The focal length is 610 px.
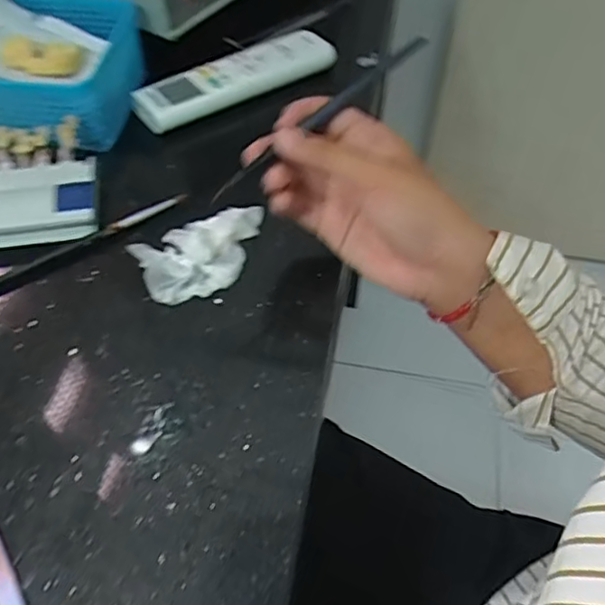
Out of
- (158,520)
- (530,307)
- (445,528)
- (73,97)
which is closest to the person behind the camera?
(158,520)

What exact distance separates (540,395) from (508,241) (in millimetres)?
93

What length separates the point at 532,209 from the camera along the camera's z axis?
4.512 feet

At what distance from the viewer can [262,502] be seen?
278 millimetres

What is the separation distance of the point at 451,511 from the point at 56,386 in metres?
0.322

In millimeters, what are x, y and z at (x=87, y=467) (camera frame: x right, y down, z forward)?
(-102, 78, 288)

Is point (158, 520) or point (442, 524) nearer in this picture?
point (158, 520)

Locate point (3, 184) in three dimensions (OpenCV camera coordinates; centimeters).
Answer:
(-18.7, -7.4, 38.1)

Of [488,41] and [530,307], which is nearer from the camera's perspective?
[530,307]

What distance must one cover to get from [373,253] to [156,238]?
0.137 m

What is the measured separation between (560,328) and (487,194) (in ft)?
3.469

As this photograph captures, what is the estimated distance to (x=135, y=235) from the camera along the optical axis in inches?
14.79

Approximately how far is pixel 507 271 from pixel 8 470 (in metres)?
0.262

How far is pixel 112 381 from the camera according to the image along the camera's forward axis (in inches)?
12.46

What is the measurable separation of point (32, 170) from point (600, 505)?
36.3 centimetres

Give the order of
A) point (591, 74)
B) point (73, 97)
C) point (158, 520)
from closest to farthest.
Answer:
point (158, 520)
point (73, 97)
point (591, 74)

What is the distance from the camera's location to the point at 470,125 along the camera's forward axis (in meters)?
1.104

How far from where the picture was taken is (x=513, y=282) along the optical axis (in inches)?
12.26

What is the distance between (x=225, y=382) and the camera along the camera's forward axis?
12.47 inches

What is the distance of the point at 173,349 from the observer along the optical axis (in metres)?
0.331

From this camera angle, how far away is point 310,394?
12.45 inches

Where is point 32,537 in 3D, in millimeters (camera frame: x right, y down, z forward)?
(-118, 103, 267)

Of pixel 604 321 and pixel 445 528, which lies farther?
pixel 445 528
